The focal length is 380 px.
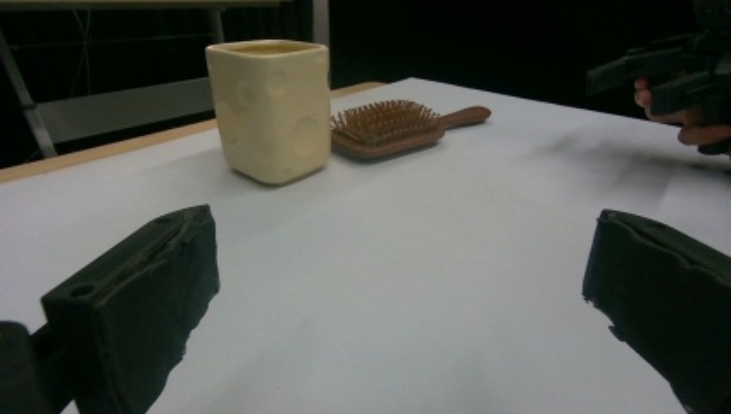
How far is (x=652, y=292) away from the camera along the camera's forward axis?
0.073 metres

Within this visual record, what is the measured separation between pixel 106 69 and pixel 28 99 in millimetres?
433

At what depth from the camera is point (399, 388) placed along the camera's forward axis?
0.167 metres

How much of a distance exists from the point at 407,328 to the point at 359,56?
1.448 m

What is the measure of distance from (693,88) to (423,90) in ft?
1.346

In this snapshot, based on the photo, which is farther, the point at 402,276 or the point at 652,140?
the point at 652,140

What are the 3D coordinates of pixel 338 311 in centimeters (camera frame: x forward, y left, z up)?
(20.6, 1.5, -5.7)

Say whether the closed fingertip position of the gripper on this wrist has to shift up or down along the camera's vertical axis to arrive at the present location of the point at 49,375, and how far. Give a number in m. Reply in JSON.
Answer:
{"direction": "down", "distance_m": 0.016}

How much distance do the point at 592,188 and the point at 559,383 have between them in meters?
0.234

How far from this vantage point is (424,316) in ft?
0.671

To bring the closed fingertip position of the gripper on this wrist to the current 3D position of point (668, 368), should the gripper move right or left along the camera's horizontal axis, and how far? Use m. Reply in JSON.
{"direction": "right", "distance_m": 0.047}

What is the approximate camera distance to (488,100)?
60.7 centimetres

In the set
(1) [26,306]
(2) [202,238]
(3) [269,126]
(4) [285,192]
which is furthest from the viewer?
(4) [285,192]

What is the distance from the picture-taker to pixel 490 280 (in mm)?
232

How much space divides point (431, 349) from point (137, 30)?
2010mm

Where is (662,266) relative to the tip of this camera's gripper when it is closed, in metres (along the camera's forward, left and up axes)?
(-0.043, -0.047, -0.004)

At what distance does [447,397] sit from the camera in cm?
16.4

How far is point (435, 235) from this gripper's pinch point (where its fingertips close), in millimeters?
165

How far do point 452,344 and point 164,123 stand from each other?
1880 millimetres

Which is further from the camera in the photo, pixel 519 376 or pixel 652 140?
pixel 652 140

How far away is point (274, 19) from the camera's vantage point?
221.0 centimetres

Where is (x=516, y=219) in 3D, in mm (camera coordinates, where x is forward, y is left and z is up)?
(294, -119, -10)

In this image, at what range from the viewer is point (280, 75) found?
0.283 meters

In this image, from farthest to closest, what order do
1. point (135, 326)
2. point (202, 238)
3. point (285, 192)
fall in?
point (285, 192)
point (202, 238)
point (135, 326)

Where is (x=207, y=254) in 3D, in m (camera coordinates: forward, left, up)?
(0.085, 0.036, -0.011)

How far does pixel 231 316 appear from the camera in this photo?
0.201 m

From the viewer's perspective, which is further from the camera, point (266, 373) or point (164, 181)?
point (164, 181)
